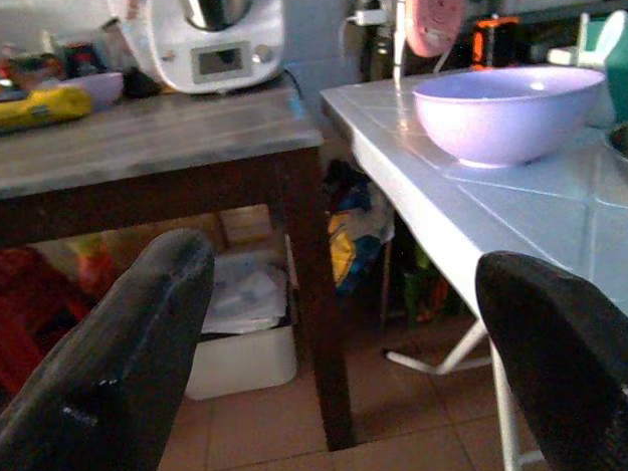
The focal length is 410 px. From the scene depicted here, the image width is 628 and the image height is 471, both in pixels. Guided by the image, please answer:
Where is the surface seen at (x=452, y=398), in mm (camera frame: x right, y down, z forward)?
(327, 384, 971)

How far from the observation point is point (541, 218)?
25.6 centimetres

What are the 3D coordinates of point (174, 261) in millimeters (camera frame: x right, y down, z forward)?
(-28, 5, 82)

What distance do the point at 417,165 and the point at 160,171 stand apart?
32.7 cm

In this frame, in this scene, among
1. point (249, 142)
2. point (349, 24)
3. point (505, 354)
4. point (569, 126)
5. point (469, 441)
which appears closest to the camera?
point (505, 354)

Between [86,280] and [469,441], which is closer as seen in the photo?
[469,441]

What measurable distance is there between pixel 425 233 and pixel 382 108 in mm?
329

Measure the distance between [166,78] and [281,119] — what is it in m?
0.376

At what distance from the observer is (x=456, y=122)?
0.319m

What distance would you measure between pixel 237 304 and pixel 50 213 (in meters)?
0.488

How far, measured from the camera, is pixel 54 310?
2.935 feet

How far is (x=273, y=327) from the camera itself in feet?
3.084

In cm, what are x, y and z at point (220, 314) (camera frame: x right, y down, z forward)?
(-21.3, 18.0, 94.4)

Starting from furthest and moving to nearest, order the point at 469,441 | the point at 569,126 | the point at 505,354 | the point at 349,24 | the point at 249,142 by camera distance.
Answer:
1. the point at 349,24
2. the point at 469,441
3. the point at 249,142
4. the point at 569,126
5. the point at 505,354

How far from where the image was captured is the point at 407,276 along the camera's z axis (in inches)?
40.43

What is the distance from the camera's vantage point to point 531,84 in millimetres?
384

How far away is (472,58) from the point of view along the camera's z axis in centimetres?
81.2

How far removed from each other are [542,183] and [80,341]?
316mm

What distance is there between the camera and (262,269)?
1045 millimetres

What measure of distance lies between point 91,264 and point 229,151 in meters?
0.829

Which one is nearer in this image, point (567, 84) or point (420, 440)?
point (567, 84)

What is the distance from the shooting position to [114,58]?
3.437 ft

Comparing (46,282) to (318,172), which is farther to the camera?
(46,282)
